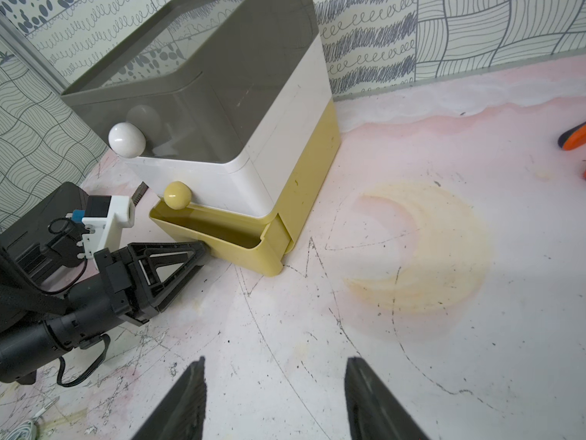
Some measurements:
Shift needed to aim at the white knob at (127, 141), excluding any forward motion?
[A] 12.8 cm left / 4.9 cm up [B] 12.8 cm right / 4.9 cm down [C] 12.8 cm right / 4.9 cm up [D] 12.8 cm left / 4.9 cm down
[A] 12.8 cm left / 4.9 cm up

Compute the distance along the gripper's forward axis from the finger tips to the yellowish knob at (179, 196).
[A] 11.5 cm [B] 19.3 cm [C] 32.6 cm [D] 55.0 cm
[B] 19.3 cm

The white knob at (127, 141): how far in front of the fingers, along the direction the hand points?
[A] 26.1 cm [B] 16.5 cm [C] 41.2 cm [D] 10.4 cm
[B] 16.5 cm

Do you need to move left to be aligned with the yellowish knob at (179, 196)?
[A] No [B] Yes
[B] Yes

